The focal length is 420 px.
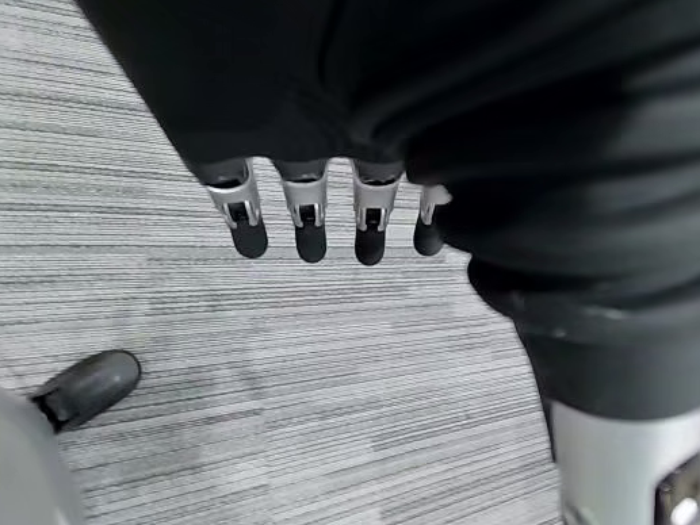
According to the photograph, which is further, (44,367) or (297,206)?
(44,367)

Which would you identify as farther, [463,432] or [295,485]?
[463,432]

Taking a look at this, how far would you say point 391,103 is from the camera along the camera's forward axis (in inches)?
2.66

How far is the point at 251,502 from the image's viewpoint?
2.069 feet

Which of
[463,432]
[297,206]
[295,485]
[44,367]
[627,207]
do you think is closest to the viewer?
[627,207]

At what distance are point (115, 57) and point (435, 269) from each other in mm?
750

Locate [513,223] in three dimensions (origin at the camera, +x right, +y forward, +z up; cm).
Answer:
(2.5, 6.5, 0.6)

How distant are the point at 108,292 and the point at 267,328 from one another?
220mm

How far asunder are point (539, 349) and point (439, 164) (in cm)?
4.0

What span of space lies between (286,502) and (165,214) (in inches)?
18.76

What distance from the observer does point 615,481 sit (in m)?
0.073

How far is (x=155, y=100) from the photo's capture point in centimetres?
8.7

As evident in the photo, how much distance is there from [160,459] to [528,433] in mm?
700

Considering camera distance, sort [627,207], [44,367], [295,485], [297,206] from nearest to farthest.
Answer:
[627,207], [297,206], [44,367], [295,485]

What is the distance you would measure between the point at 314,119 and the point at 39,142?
666 mm

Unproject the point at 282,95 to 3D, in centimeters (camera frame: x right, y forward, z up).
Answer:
(-1.2, 7.8, 2.9)

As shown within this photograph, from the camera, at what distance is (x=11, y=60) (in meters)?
0.600

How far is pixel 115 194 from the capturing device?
619 millimetres

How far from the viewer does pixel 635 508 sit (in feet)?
0.238

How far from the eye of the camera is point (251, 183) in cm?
15.2

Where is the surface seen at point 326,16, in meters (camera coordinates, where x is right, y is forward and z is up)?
(-0.003, 0.060, 0.033)

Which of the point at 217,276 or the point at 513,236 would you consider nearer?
the point at 513,236

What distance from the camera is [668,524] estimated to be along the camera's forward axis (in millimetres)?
73
